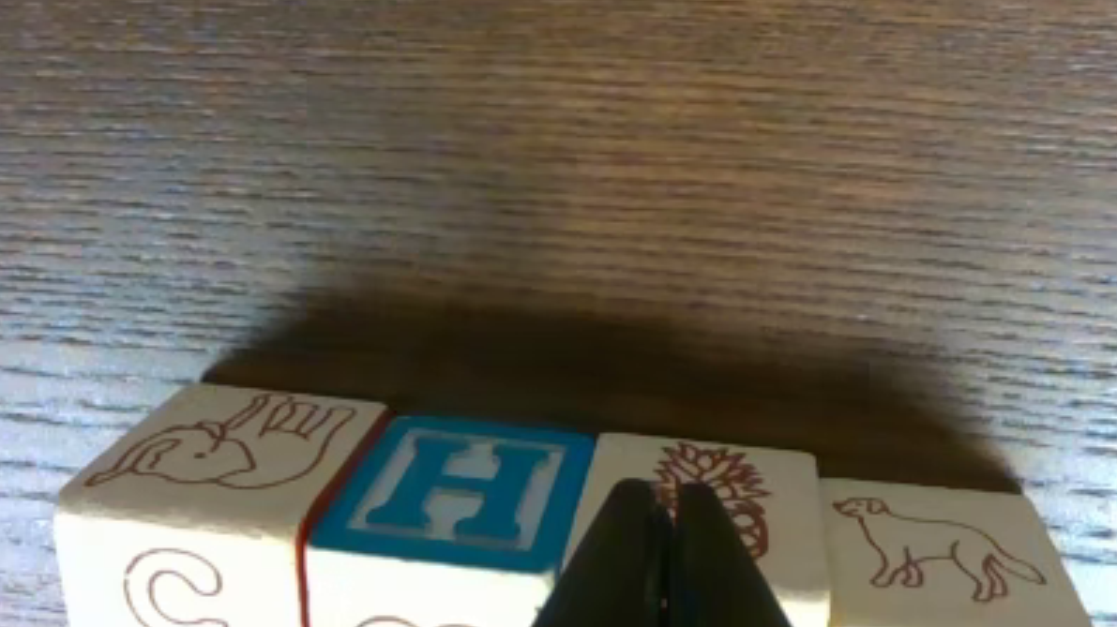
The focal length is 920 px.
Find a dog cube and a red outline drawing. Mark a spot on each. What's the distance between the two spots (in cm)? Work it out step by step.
Dog cube: pixel (958, 617), depth ≈ 10.3 cm
Red outline drawing: pixel (969, 549), depth ≈ 11.5 cm
Difference in the image plane ≈ 0.6 cm
Depth difference = 11.5 - 10.3 = 1.2 cm
Total distance = √(difference in the image plane² + depth difference²) = √(0.6² + 1.2²) = 1.3 cm
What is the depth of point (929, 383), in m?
0.12
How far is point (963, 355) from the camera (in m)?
0.12
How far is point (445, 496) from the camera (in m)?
0.11
